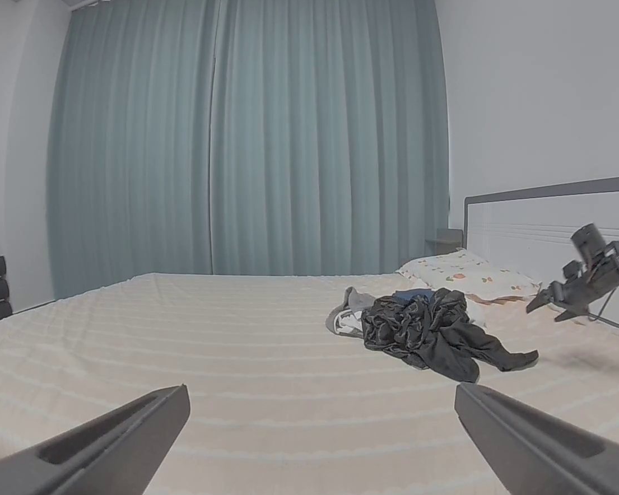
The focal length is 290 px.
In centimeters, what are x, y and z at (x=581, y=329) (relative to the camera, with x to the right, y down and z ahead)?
(80.9, 24.6, 64.1)

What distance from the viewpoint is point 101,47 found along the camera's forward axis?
1930 millimetres

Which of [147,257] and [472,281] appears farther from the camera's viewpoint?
[147,257]

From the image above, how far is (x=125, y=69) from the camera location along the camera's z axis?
1.939 m

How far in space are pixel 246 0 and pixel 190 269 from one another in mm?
2154

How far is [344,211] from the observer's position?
6.487ft

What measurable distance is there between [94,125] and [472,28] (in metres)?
2.868

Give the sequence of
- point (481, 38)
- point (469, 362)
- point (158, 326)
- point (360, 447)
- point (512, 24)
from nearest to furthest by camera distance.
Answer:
point (360, 447)
point (469, 362)
point (158, 326)
point (512, 24)
point (481, 38)

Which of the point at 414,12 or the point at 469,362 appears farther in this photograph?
the point at 414,12

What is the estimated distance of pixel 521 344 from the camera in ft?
2.090

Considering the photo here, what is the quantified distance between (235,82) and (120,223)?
4.564 feet

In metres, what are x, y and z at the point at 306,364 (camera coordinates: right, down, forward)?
(-0.007, 0.267, 0.637)

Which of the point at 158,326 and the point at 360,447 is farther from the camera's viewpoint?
the point at 158,326

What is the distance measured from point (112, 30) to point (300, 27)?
1720 millimetres

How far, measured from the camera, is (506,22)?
1.006 metres

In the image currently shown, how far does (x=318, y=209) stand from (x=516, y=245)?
1246 millimetres

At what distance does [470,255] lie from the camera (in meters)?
1.458

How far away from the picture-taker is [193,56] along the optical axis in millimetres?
1907

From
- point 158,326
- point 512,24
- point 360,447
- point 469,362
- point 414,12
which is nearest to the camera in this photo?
point 360,447

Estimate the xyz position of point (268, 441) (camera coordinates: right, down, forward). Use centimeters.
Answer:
(-6.4, 29.2, 38.7)

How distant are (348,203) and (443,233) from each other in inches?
27.61

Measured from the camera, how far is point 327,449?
36.8cm

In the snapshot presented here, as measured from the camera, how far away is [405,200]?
6.492 ft
